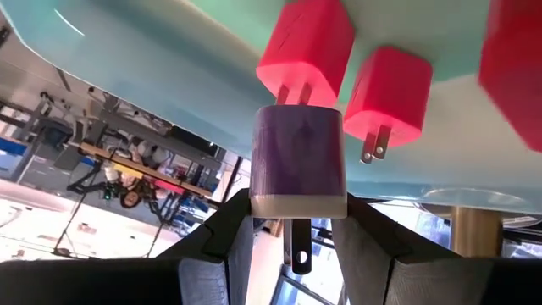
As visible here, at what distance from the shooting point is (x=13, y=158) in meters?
2.92

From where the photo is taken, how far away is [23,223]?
2857 mm

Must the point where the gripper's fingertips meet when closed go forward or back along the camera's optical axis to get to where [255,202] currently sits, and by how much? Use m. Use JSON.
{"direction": "back", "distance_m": 0.022}

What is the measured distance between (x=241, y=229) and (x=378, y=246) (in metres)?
0.03

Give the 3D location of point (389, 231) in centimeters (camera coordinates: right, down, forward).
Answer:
(3.0, 1.9, 6.9)

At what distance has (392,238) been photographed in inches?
2.58

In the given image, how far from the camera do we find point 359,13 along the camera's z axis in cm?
13.1

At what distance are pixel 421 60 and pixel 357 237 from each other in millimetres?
109

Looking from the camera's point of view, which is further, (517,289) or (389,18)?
(389,18)

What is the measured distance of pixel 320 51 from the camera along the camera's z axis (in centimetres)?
11.2

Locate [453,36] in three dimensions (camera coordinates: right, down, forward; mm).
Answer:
(83, -55, 125)

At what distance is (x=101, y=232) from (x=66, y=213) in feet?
1.38

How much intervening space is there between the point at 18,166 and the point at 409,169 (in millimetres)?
3910

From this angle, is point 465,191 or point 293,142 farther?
point 465,191

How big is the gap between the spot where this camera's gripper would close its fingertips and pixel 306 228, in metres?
0.01

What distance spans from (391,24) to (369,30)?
0.01m

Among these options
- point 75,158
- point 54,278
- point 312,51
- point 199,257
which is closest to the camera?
point 54,278

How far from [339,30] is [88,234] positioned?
3.62 m

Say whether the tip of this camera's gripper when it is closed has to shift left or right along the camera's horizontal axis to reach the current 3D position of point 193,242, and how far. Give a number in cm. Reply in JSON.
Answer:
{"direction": "left", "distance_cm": 2.9}

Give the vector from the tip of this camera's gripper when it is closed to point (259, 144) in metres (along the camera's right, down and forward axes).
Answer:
(-0.015, -0.023, -0.018)

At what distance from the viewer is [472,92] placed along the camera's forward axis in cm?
15.4

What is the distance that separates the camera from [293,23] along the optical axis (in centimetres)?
12.3

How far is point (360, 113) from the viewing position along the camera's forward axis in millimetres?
131

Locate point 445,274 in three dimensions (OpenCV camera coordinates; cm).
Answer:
(2.8, 1.9, 4.4)

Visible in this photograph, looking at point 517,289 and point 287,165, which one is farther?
point 287,165

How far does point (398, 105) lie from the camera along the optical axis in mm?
129

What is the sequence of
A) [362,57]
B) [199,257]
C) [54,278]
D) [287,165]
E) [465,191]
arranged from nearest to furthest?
[54,278]
[199,257]
[287,165]
[362,57]
[465,191]
